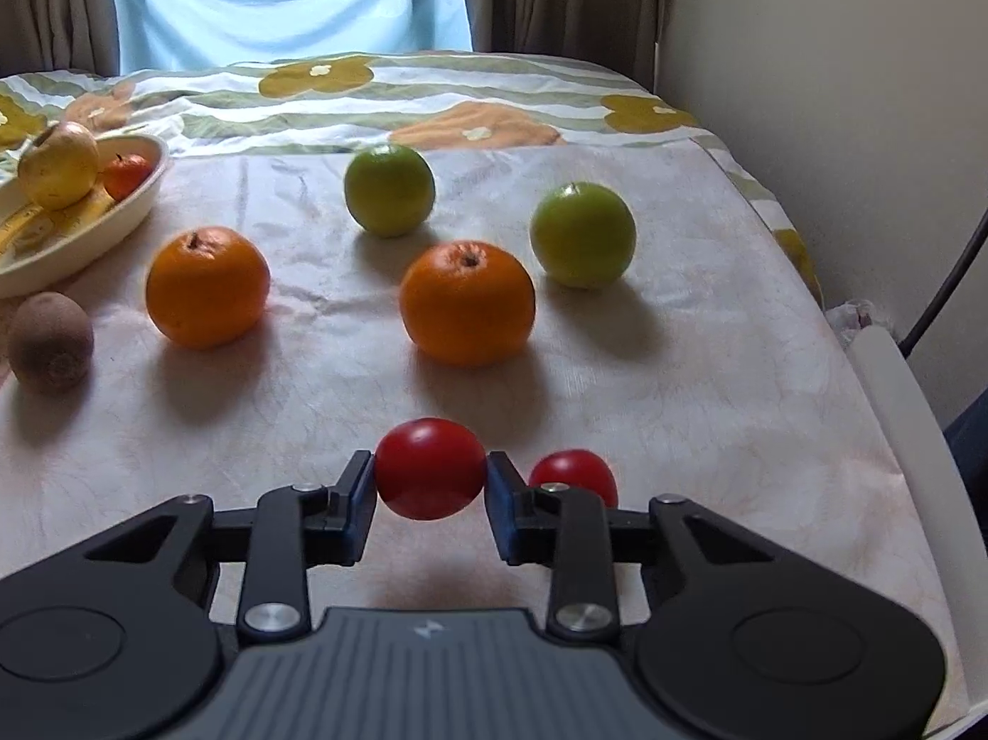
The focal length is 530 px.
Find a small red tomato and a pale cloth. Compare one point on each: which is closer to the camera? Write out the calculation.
Small red tomato: pixel (428, 461), depth ≈ 13.1 cm
Pale cloth: pixel (705, 374), depth ≈ 22.3 cm
Compare the depths: 13.1 < 22.3
Closer to the camera: small red tomato
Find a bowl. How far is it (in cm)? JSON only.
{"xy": [11, 246], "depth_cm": 31.3}
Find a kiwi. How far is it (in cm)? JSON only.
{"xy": [50, 333], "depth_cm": 20.5}
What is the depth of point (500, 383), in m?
0.224
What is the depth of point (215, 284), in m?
0.218
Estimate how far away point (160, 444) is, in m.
0.201
